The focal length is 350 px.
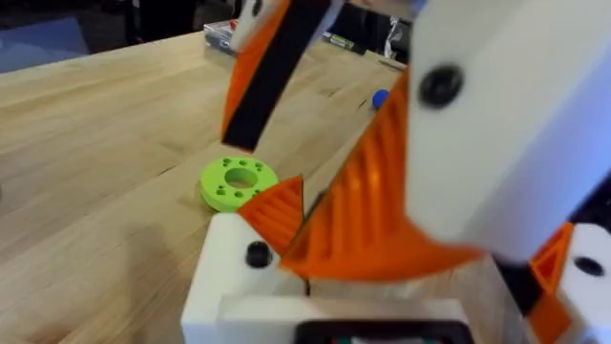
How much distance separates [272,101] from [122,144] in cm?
31.5

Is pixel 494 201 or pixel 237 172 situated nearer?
pixel 494 201

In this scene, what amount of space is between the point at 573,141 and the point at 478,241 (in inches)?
0.96

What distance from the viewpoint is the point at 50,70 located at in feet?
1.76

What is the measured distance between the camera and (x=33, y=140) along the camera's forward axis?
40.6cm

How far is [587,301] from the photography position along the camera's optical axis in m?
0.07

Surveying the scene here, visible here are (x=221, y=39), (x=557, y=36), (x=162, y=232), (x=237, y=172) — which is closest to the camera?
(x=557, y=36)

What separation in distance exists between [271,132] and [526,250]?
47.8cm

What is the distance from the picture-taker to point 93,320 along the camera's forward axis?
10.46 inches

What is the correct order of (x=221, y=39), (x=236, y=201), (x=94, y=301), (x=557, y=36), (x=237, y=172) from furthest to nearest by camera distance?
1. (x=221, y=39)
2. (x=237, y=172)
3. (x=236, y=201)
4. (x=94, y=301)
5. (x=557, y=36)

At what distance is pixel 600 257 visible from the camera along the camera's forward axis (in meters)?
0.08

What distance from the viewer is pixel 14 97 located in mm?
463

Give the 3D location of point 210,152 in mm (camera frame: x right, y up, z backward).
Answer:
(-122, 30, -459)

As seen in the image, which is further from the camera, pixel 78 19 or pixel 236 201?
pixel 78 19

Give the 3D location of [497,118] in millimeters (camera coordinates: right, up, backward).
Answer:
(36, 11, -65)

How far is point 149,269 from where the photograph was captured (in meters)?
0.31

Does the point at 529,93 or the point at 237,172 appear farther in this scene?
the point at 237,172

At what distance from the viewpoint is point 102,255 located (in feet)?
1.02

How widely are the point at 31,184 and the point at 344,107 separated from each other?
483 millimetres

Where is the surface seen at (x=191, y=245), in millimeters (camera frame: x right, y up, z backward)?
(-108, -68, -338)

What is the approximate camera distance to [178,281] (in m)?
0.30

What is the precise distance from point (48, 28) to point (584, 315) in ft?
5.81
